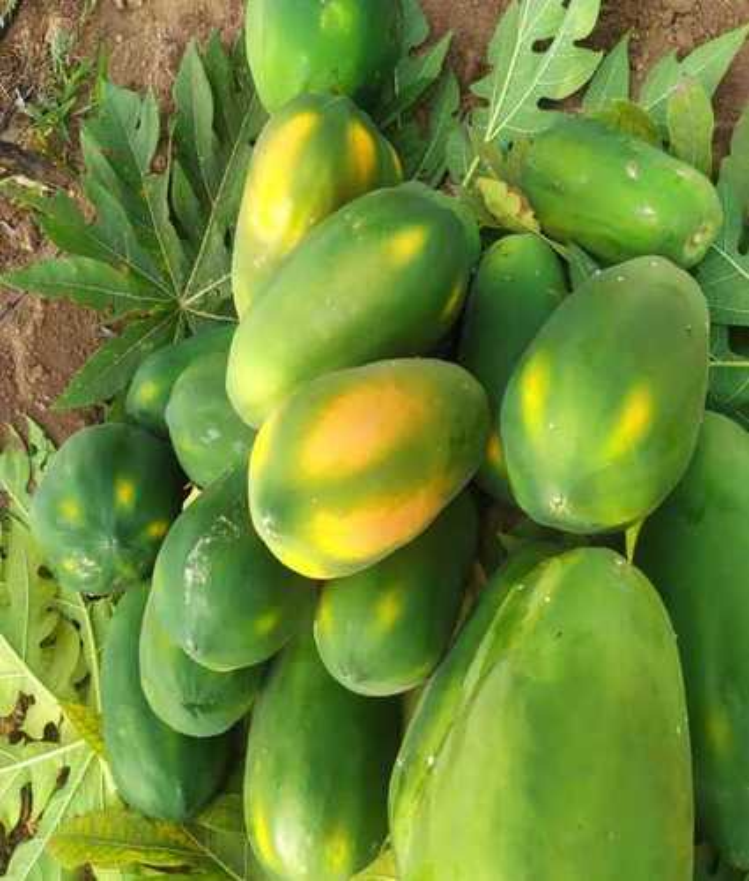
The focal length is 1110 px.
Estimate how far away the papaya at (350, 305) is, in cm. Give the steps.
Edges: (228, 355), (475, 249)
Physical span ≈ 25.7 cm
Span in the image = √((475 − 228)² + (355 − 249)²) = 269 px
Distance = focal length × physical span / span in the image = 1110 × 25.7 / 269 = 106.0 cm
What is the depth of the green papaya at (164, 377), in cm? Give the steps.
Edges: (227, 323), (147, 428)
Physical span ≈ 16.8 cm
Span in the image = √((227 − 147)² + (428 − 323)²) = 132 px
Distance = focal length × physical span / span in the image = 1110 × 16.8 / 132 = 141.3 cm
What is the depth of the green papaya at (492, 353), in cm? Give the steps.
Edges: (542, 239), (480, 479)
Physical span ≈ 25.2 cm
Span in the image = √((542 − 480)² + (479 − 239)²) = 248 px
Distance = focal length × physical span / span in the image = 1110 × 25.2 / 248 = 112.8 cm
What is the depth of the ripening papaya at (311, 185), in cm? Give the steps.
Edges: (232, 293), (396, 152)
Physical span ≈ 23.0 cm
Span in the image = √((396 − 232)² + (293 − 152)²) = 216 px
Distance = focal length × physical span / span in the image = 1110 × 23.0 / 216 = 118.2 cm
